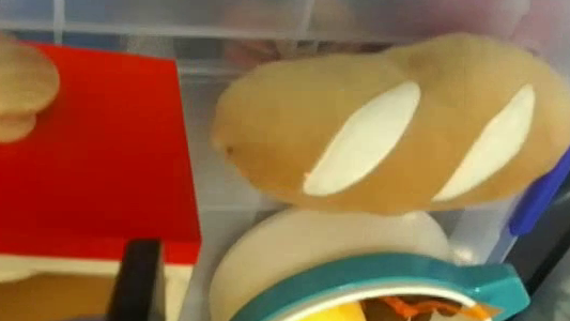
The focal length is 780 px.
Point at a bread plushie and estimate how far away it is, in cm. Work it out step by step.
Position in the image: (415, 127)
Edge pixels: (383, 51), (408, 211)
Span in the image = sqrt((408 - 383)^2 + (211 - 51)^2) = 162 px
Physical span ≈ 5.6 cm
Distance from the camera = focal length * physical span / span in the image = 780 * 5.6 / 162 = 27.0 cm
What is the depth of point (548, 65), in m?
0.289
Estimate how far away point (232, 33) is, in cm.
28.0
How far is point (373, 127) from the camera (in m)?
0.257
